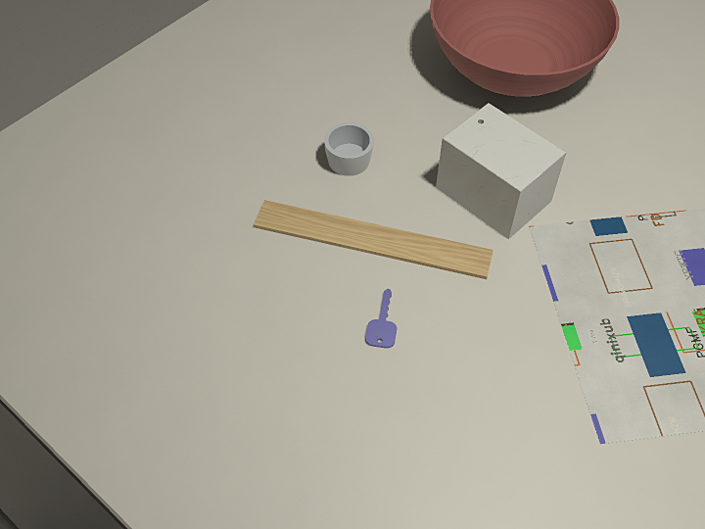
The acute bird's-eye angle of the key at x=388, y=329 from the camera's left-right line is 81°.
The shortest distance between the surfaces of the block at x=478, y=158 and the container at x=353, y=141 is 64 mm.
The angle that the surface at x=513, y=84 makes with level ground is 68°.
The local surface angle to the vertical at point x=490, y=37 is 76°.
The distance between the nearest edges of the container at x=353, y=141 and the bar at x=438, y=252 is 50 mm.
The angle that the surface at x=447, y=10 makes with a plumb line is 28°.
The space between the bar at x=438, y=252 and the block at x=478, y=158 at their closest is 21 mm.
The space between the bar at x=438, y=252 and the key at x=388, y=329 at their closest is 33 mm.
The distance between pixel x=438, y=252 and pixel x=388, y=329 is 90 mm.
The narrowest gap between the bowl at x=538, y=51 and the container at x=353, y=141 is 110 mm.
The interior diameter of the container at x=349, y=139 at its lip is 38 mm.
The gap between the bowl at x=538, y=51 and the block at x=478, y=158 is 41 mm.
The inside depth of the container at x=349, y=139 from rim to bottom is 22 mm.
